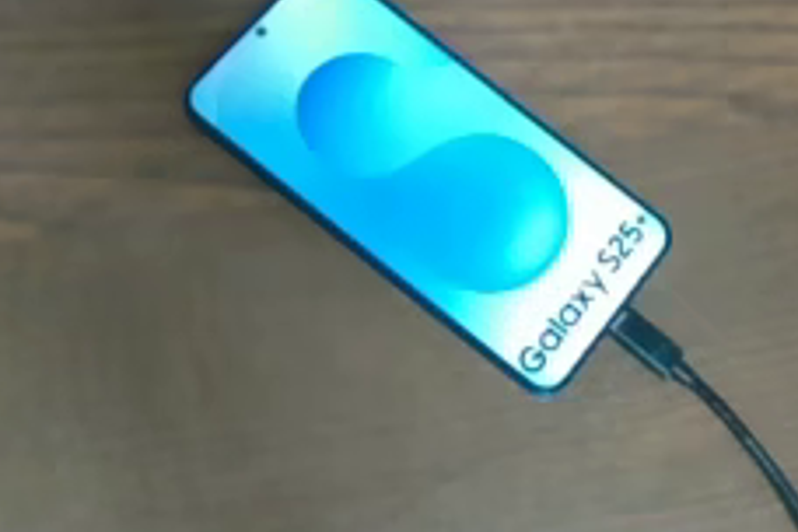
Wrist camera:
depth to the phone: 38 cm
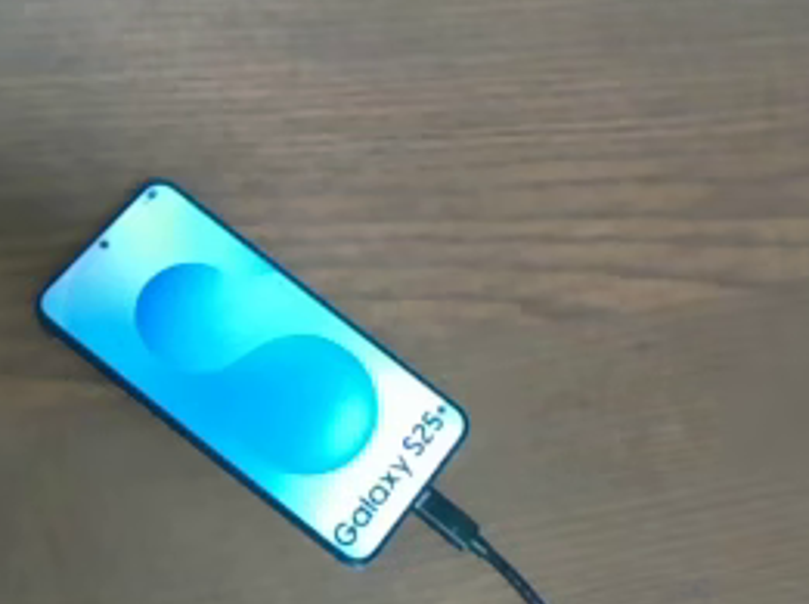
depth to the phone: 38 cm
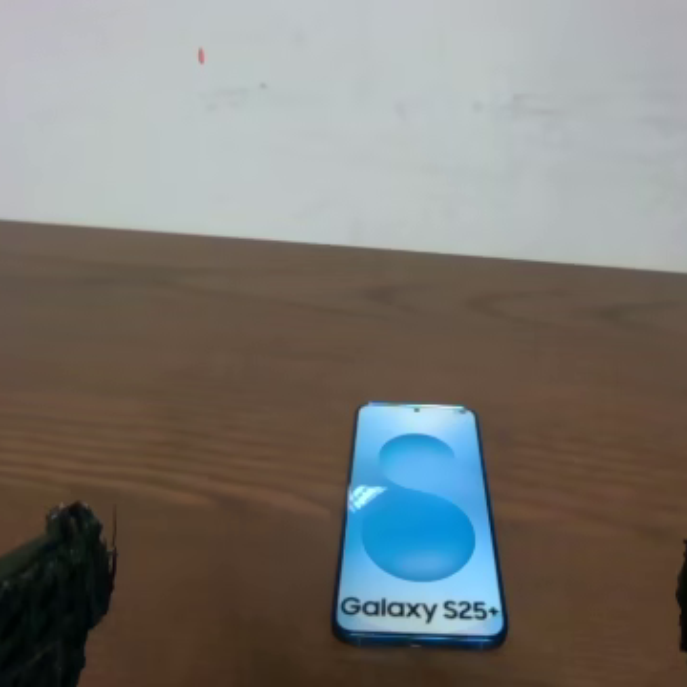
depth to the phone: 28 cm
